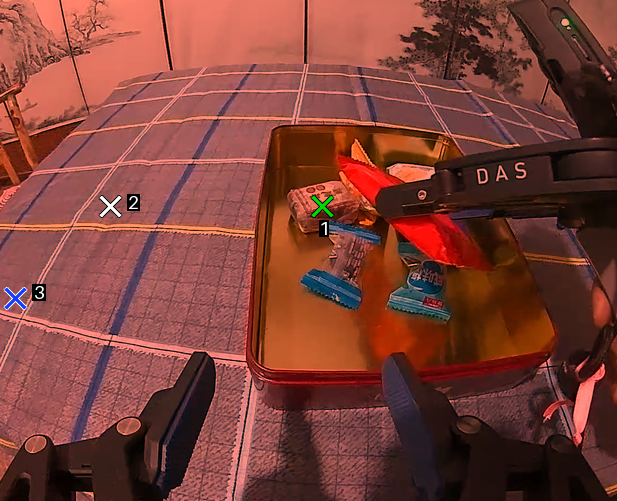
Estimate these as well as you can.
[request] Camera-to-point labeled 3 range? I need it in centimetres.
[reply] 21.7 centimeters.
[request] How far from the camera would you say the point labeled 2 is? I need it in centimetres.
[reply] 29.7 centimeters.
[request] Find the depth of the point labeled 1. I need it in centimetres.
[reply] 25.9 centimeters.
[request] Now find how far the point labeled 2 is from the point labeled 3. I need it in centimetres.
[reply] 13.3 centimeters.
